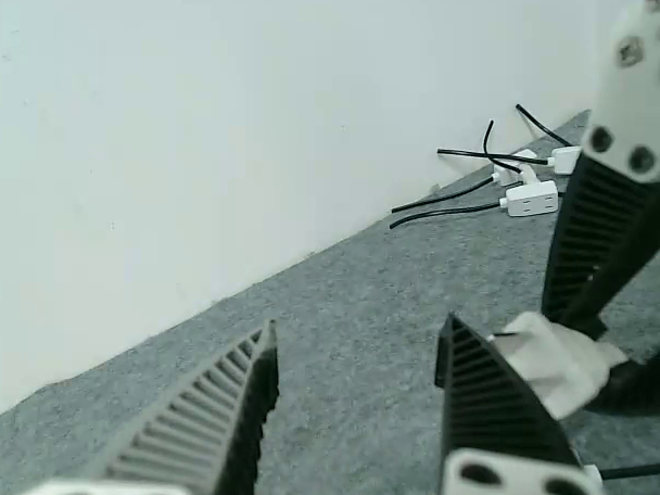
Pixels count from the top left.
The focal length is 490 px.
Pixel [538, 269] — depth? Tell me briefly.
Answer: I'd say 441 mm.
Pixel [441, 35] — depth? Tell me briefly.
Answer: I'd say 564 mm.
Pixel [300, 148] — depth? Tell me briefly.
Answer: I'd say 523 mm.
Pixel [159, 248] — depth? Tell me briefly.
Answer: I'd say 483 mm.
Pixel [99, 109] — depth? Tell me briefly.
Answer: I'd say 422 mm.
